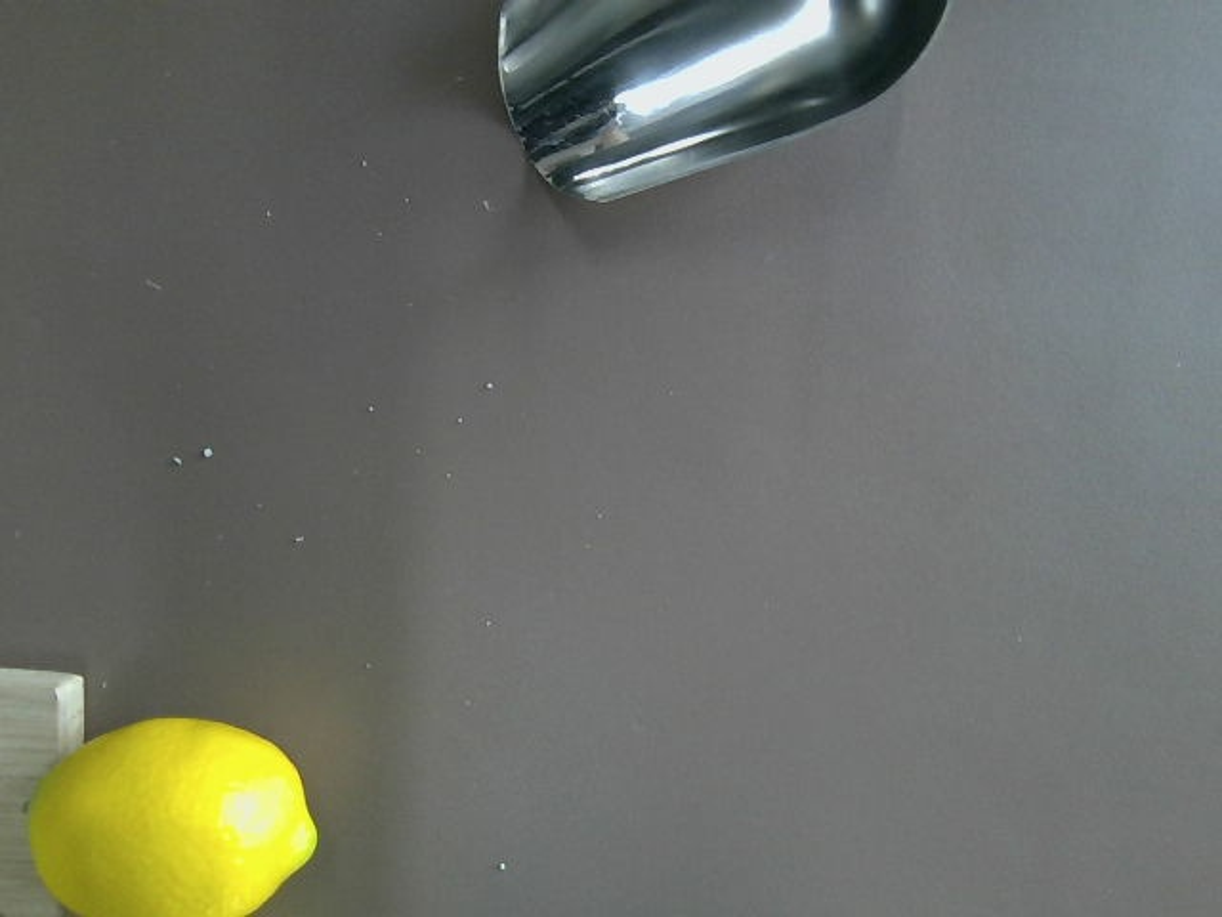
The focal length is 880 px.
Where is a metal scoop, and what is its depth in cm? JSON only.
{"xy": [634, 96], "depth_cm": 28.9}
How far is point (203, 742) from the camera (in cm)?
29.2
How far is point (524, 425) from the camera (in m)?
0.32
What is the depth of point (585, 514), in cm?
32.6
